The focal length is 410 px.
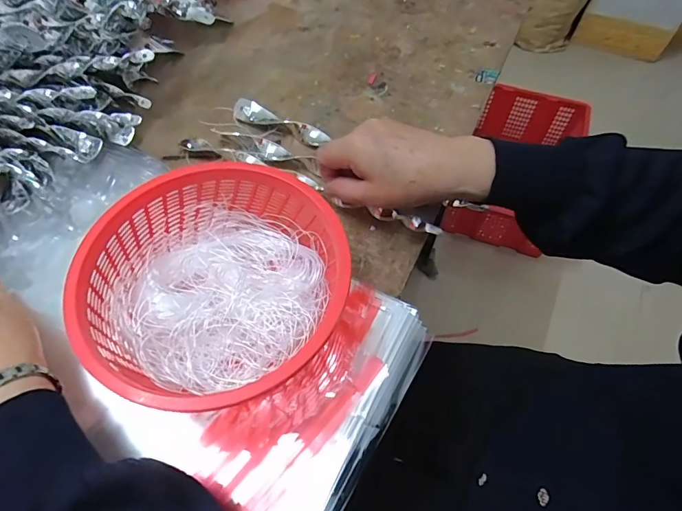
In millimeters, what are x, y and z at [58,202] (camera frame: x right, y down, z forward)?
(-296, -56, 431)

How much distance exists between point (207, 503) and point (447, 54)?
0.541 m

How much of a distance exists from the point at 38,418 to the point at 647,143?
2.740 metres

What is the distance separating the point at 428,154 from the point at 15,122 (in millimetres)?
412

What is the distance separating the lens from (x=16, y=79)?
0.413 m

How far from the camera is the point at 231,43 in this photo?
55.4 cm

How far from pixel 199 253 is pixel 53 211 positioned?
21.0 cm

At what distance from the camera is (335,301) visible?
273 millimetres

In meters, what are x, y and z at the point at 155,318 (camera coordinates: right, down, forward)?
(-0.135, 0.046, 0.300)

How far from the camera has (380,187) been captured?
1.099 feet

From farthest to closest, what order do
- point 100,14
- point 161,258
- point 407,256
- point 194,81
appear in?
point 194,81 > point 100,14 > point 407,256 > point 161,258

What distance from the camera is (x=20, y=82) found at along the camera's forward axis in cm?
41.6

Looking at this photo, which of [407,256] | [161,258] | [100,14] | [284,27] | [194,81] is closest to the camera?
[161,258]

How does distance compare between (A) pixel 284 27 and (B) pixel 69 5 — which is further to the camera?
(A) pixel 284 27

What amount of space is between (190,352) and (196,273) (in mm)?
64

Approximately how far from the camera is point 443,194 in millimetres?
328

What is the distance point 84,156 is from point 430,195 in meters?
0.360

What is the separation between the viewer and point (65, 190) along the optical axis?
43.1 centimetres

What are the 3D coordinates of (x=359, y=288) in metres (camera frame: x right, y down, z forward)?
(0.016, 0.028, 0.352)

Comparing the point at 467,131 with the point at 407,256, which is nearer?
the point at 407,256

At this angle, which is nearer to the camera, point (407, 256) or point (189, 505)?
point (189, 505)

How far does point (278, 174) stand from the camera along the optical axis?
1.041ft

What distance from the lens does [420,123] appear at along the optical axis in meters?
0.474
